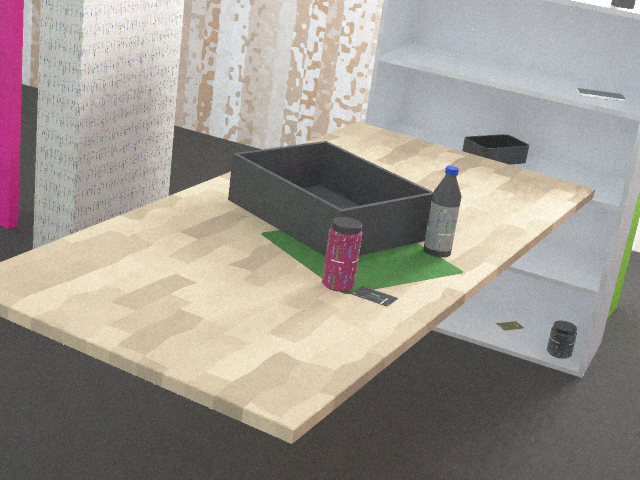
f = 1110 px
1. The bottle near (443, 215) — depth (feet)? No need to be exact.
8 feet.
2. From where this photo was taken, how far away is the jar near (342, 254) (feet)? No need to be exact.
7 feet.
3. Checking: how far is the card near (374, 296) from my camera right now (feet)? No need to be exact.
8 feet.
